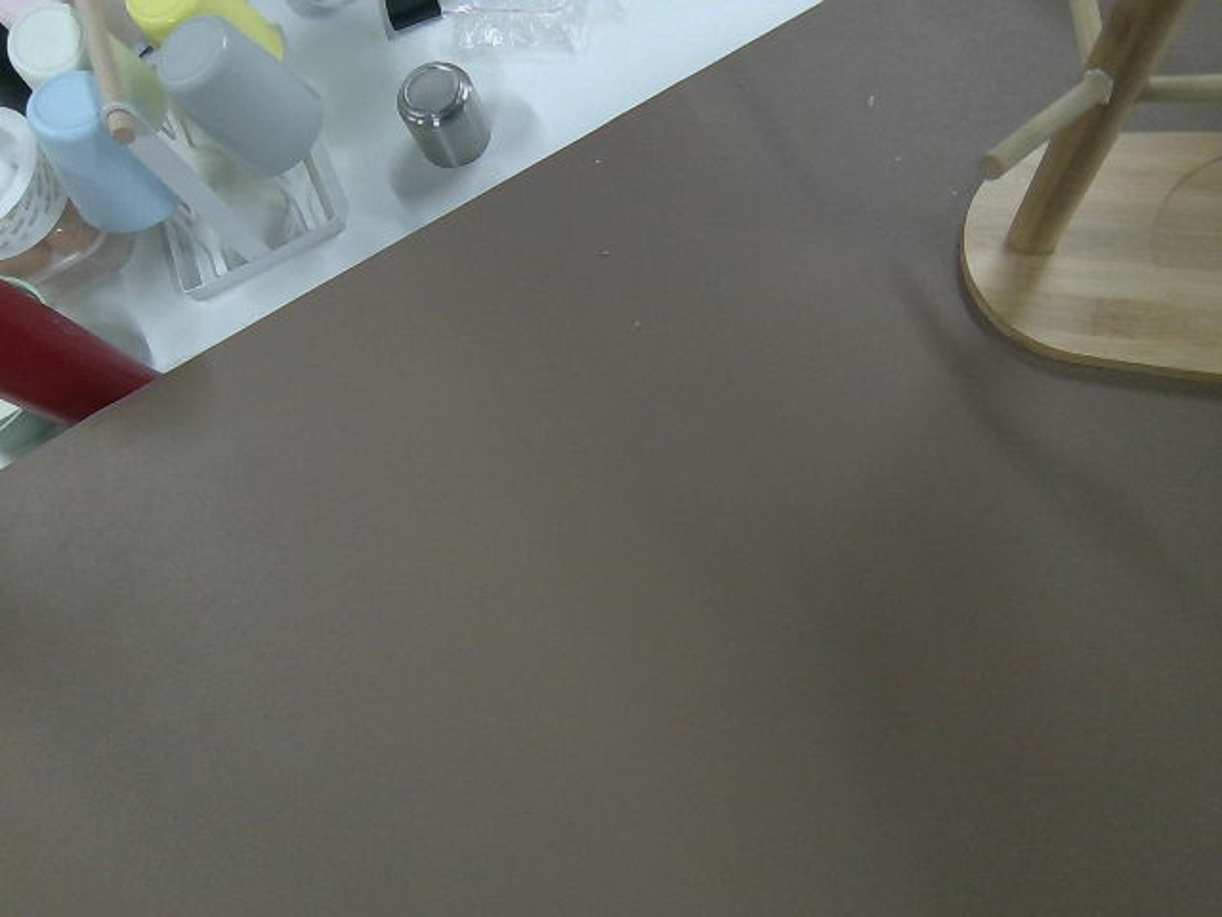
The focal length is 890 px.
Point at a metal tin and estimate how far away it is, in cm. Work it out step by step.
Position in the image: (440, 100)
Opposite edges: (411, 131), (477, 98)
Apparent span = √((477 − 411)² + (131 − 98)²) = 74 px
Actual span ≈ 5.3 cm
Depth = focal length × actual span / apparent span = 890 × 5.3 / 74 = 63.7 cm
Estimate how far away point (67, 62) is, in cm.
55.4
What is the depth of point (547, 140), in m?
0.661
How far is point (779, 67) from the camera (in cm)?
52.9
